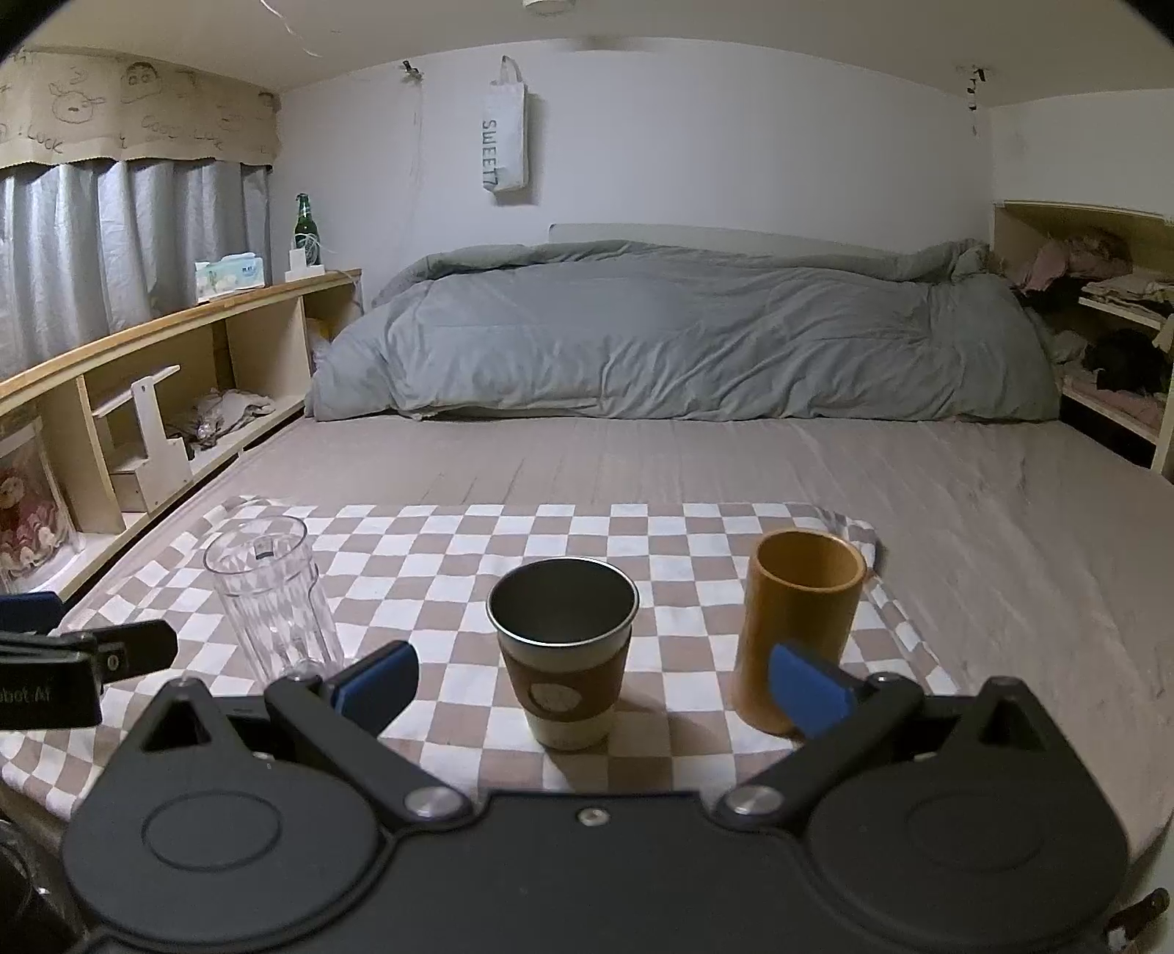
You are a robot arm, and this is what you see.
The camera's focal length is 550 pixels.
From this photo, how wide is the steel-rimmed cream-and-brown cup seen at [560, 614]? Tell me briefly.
7.0 centimeters wide.

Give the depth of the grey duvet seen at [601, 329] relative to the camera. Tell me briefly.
Looks like 113.9 centimeters.

